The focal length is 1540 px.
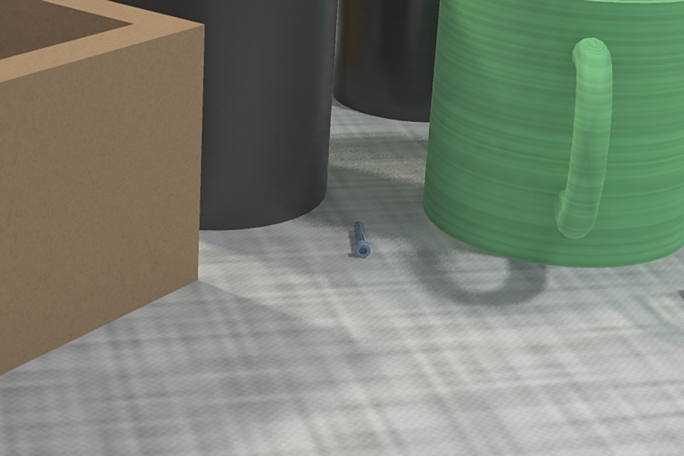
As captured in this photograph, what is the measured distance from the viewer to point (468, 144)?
0.467 metres

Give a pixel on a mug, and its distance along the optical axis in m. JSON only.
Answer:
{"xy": [529, 130], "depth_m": 0.452}

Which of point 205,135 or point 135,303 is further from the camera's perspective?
point 205,135

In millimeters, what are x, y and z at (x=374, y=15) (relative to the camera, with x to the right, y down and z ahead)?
(12, -80, 577)

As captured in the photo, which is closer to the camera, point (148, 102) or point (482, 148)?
point (148, 102)

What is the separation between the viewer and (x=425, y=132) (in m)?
0.576

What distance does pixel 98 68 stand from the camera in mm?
381

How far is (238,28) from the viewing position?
452 millimetres

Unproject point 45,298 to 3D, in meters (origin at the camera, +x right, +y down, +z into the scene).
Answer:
(-0.074, 0.018, 0.387)

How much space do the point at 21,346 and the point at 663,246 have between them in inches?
7.95

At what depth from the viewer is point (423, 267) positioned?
458 millimetres

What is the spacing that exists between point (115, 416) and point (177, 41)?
0.335 feet

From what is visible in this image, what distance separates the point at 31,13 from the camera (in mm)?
429

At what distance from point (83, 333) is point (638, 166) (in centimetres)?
17.0

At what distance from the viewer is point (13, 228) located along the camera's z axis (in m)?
0.371

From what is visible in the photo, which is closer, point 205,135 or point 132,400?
point 132,400

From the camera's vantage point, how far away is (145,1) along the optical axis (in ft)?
1.480

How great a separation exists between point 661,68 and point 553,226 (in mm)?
57
